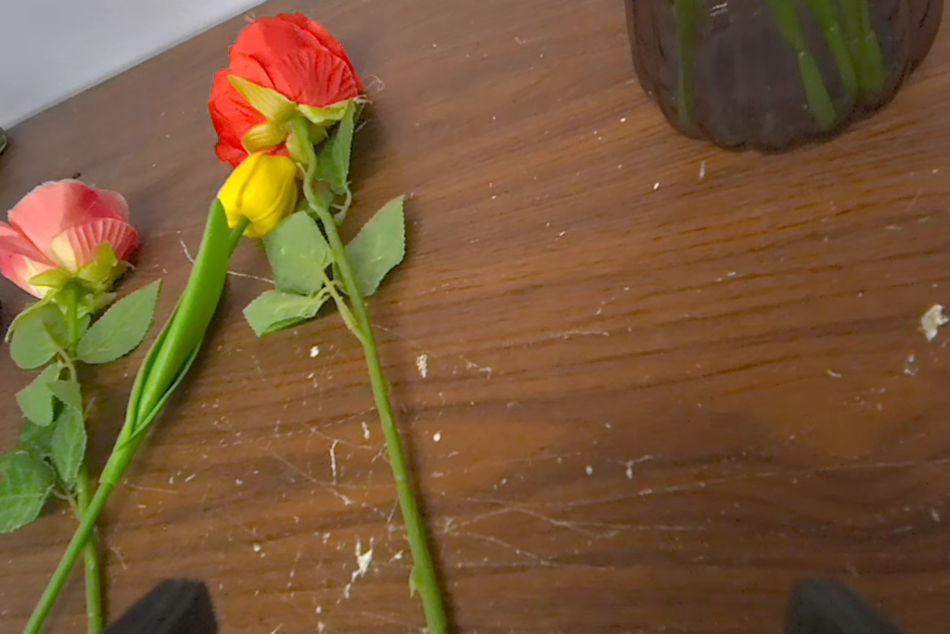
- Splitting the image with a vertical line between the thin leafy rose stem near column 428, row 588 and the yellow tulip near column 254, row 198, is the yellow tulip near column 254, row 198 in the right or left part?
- left
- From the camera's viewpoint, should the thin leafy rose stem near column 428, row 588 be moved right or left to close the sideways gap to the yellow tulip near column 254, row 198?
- left
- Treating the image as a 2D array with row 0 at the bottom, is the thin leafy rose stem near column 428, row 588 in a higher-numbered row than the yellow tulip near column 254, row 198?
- no
